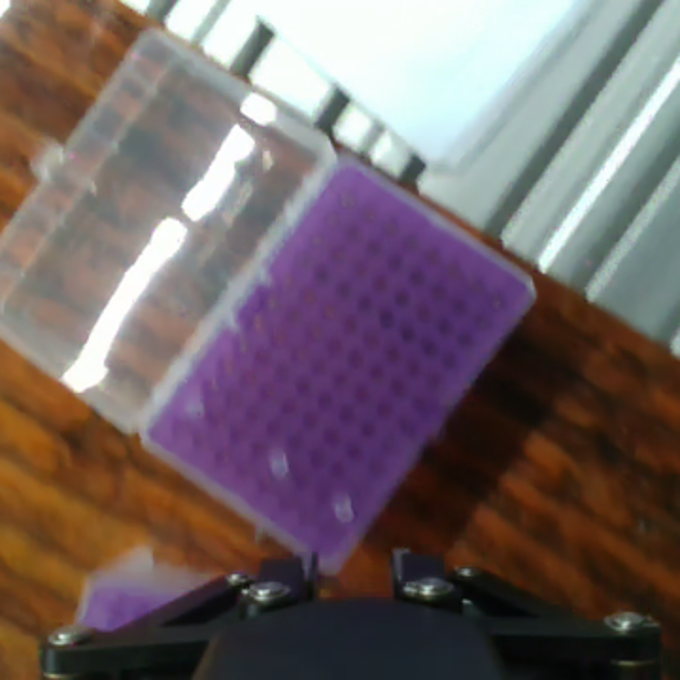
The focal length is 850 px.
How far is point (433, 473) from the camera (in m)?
0.33
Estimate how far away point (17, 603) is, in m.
0.34
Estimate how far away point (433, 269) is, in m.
0.29
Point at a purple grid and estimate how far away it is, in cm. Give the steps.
Location: (320, 390)
Opposite edges: (236, 507), (442, 222)
Size in the image = sqrt((442 - 236)**2 + (507 - 222)**2) = 352 px
Physical size ~ 11.9 cm
Depth = focal length * physical size / size in the image = 850 * 11.9 / 352 = 28.7 cm
